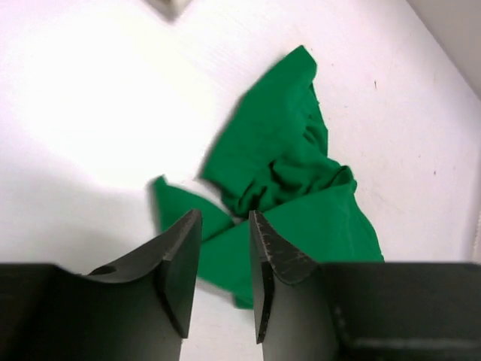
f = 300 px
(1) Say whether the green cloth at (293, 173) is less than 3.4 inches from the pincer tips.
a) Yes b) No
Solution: b
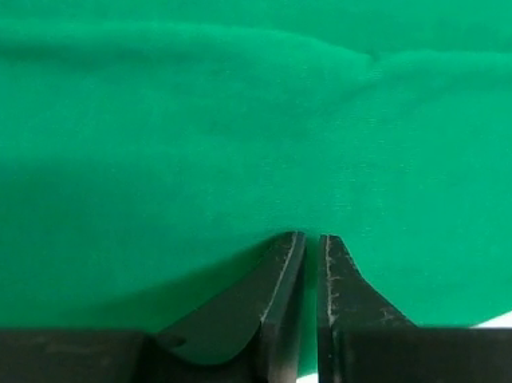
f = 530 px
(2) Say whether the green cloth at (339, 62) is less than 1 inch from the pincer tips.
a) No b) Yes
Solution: a
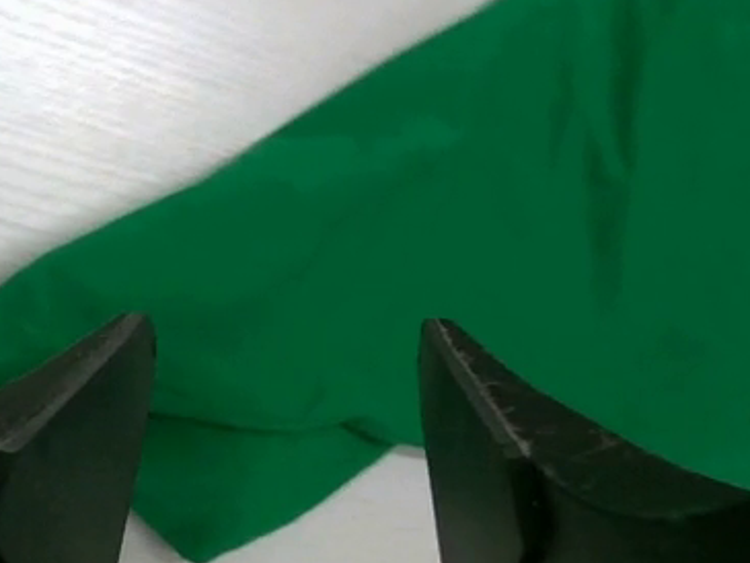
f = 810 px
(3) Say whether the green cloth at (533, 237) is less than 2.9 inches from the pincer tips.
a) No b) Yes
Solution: a
